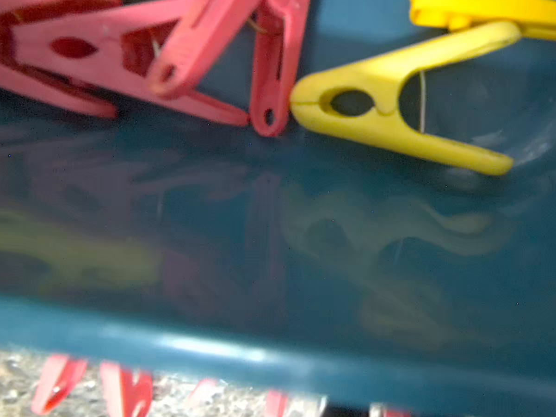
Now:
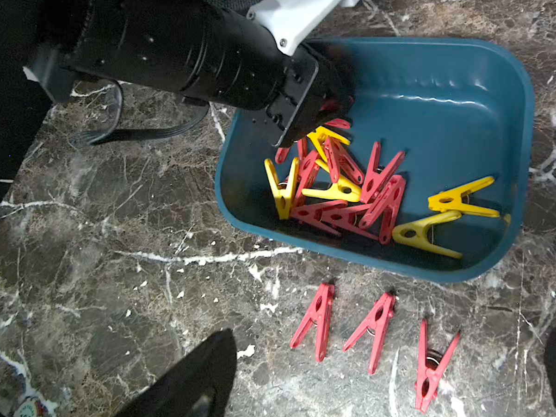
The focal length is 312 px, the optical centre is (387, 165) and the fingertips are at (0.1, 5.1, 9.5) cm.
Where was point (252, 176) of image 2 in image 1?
out of view
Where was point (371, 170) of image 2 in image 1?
out of view
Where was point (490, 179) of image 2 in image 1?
out of view
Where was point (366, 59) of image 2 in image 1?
out of view
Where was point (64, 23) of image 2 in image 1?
out of view
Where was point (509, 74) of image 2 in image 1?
out of view
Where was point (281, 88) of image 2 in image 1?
out of view
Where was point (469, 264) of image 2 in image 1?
[535, 188]
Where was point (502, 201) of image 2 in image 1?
out of view
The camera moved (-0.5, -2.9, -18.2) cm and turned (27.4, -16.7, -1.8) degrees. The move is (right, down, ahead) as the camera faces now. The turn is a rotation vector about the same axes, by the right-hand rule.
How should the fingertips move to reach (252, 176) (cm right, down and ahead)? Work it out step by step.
Match in image 1: out of view, so can't triangulate
Estimated depth ≈ 29.9 cm
Right of the camera = (x − centre x) × depth / focal length = (252 − 387) × 29.9 / 312 = -12.9 cm
Down from the camera = (y − centre y) × depth / focal length = (176 − 165) × 29.9 / 312 = 1.1 cm
Offset = (right, down, depth) − fingertips = (-12.9, 1.1, 29.9) − (0.1, 5.1, 9.5) = (-13.0, -4.0, 20.4) cm
Between the fingers? no
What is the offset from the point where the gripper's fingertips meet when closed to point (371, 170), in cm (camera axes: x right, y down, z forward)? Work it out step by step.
Match in image 1: out of view, so can't triangulate
Estimated depth ≈ 28.4 cm
Right of the camera = (x − centre x) × depth / focal length = (371 − 387) × 28.4 / 312 = -1.5 cm
Down from the camera = (y − centre y) × depth / focal length = (170 − 165) × 28.4 / 312 = 0.5 cm
Offset = (right, down, depth) − fingertips = (-1.5, 0.5, 28.4) − (0.1, 5.1, 9.5) = (-1.6, -4.6, 18.9) cm
Between the fingers? no
